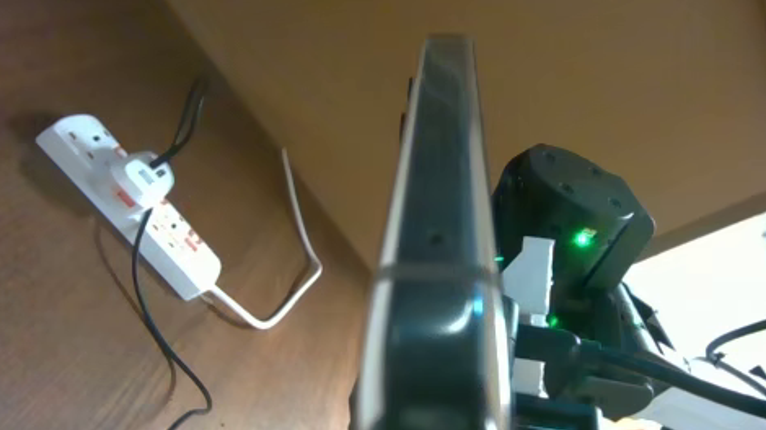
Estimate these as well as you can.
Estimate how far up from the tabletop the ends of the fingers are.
~0.359 meters.
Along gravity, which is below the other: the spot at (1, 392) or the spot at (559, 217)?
The spot at (1, 392).
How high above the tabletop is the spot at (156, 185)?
~0.057 meters.
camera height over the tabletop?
~0.396 meters.
